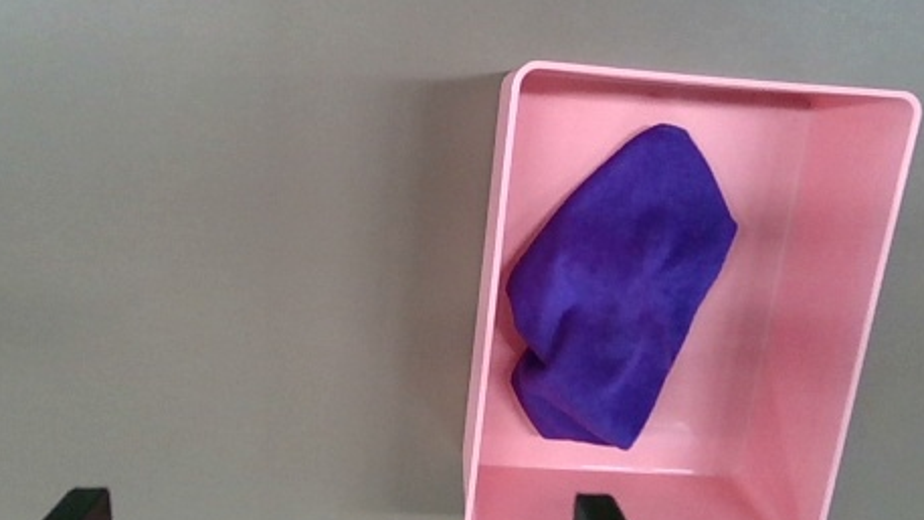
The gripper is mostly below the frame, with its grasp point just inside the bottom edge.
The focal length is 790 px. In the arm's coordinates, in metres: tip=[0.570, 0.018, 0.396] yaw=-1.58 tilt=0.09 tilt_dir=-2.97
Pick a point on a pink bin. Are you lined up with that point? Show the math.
Pink bin: pixel (482, 344)
Going straight down, the gripper lands at: (372, 192)
Gap right in the picture ~ 0.071 m
Gap up in the picture ~ -0.090 m
Picture right, in the arm's axes = (cos(yaw), sin(yaw)) = (cos(-1.58), sin(-1.58)) = (-0.009, -1.000)
Picture up, in the arm's axes = (-sin(yaw), cos(yaw)) = (1.000, -0.009)
Move = gap right * picture right + gap up * picture up = 0.071 * (-0.009, -1.000) + (-0.090) * (1.000, -0.009) = (-0.091, -0.070) m
Target = tip + move = (0.570, 0.018) + (-0.091, -0.070) = (0.479, -0.052) m
Distance to move = sqrt((-0.091)**2 + (-0.070)**2) = 0.115 m
Lined up (within 0.02 m)? 0.115 >= 0.02, so no
